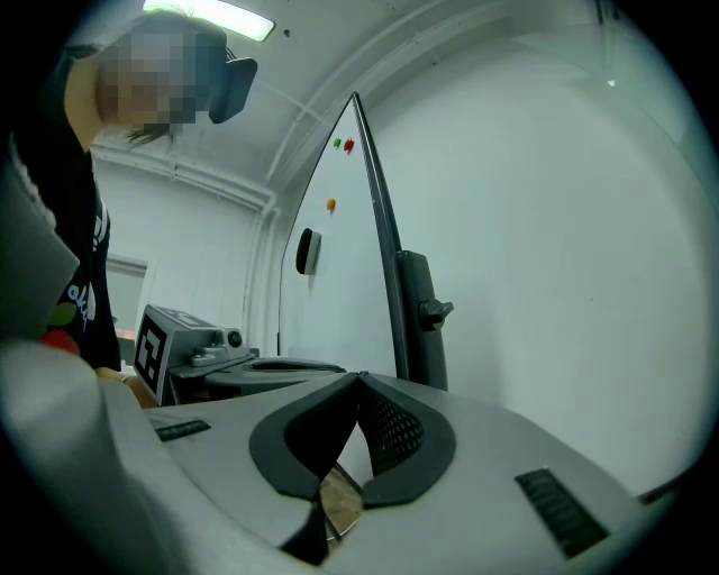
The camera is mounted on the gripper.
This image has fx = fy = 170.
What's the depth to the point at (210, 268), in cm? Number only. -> 139.7
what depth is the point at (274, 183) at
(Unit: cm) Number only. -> 199.8
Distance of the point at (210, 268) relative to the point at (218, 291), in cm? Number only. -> 25.2
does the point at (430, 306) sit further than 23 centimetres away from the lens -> No.
